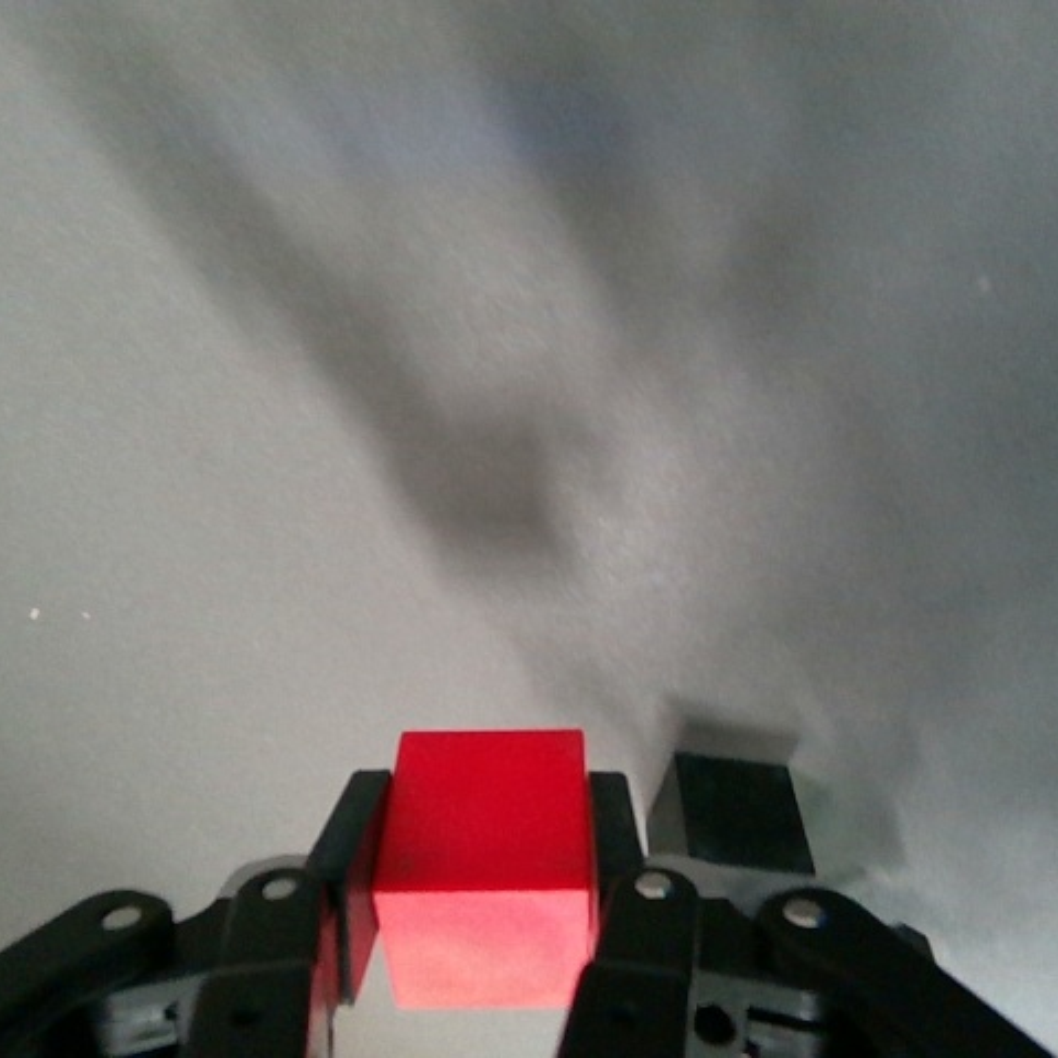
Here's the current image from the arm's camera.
Which is the more distant of the red cube near (x=481, y=865) and the black cube near (x=739, y=810)?
the black cube
I'd like to know the width of the red cube near (x=481, y=865). Round it.
approx. 3 cm
